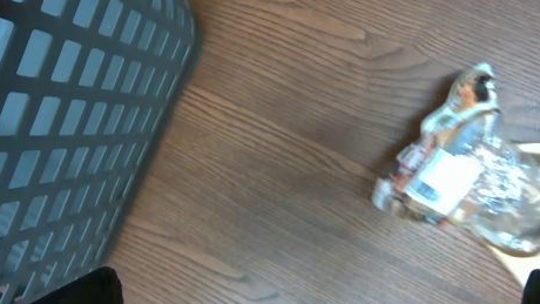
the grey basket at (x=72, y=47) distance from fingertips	236 millimetres
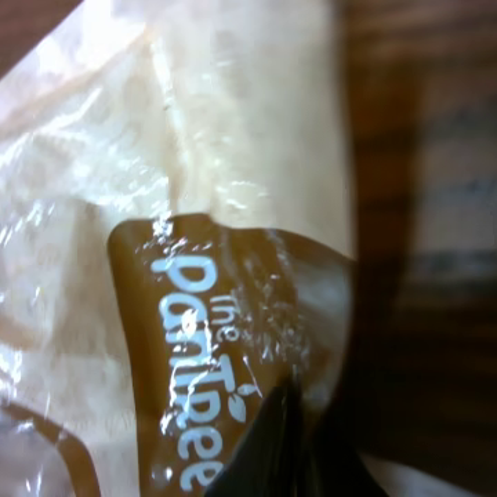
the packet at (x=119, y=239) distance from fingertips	57 millimetres
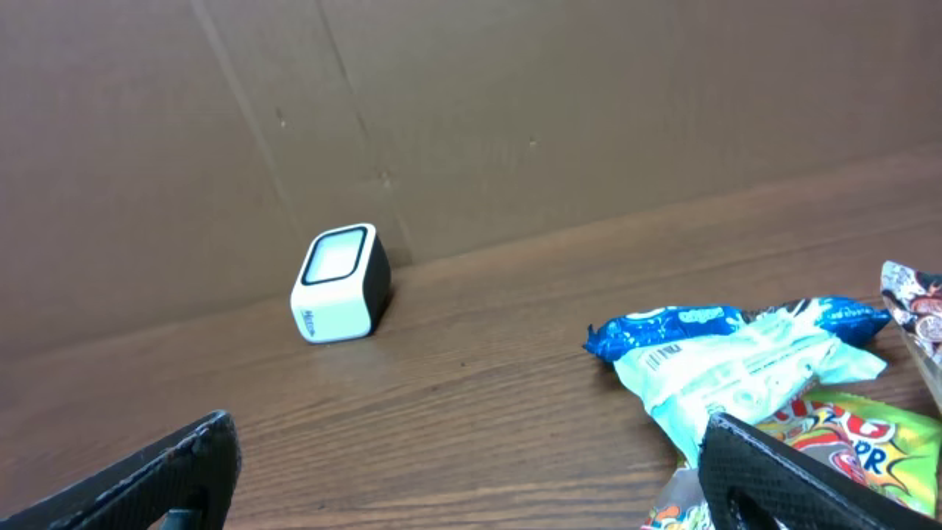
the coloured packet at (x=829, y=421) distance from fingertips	250 millimetres
